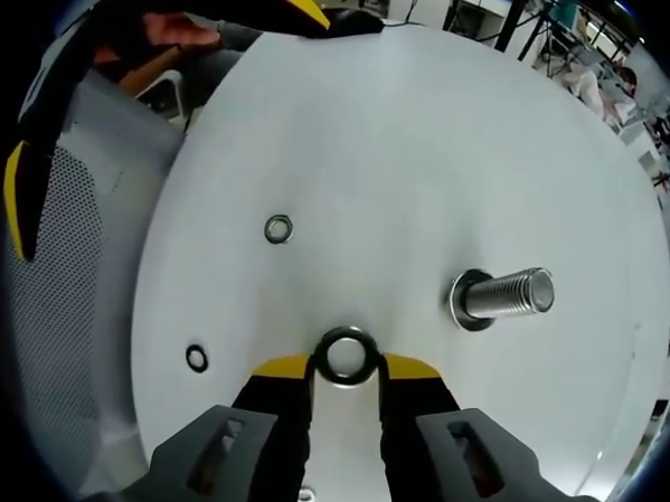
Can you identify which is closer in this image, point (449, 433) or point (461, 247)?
point (449, 433)

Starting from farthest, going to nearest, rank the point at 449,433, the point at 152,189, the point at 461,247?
the point at 152,189
the point at 461,247
the point at 449,433

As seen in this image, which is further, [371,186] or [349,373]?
[371,186]

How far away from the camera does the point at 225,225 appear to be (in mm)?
143

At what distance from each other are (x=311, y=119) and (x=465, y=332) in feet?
0.602

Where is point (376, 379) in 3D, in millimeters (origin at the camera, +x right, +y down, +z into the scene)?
(23, 71, 116)

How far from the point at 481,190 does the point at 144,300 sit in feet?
0.849

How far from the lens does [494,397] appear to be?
0.106 metres

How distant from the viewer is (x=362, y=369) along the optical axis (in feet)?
0.385

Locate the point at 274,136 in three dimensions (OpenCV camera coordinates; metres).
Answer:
(-0.045, -0.086, 0.160)

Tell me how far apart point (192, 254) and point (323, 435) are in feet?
0.463

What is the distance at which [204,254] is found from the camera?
0.138 meters

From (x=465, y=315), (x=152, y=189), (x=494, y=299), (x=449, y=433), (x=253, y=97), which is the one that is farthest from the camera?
(x=253, y=97)

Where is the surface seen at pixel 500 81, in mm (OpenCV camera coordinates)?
(206, -214, 183)

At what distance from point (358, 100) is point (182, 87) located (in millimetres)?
760

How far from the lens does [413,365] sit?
0.086m

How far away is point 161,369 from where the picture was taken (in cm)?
11.9

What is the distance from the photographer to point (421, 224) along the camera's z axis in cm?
13.8

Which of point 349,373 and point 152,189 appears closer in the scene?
point 349,373

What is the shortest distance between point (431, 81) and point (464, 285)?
0.651 ft

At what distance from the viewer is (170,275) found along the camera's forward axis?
13.6 cm

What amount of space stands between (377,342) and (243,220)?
0.358 feet

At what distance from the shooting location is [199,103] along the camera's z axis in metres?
0.647
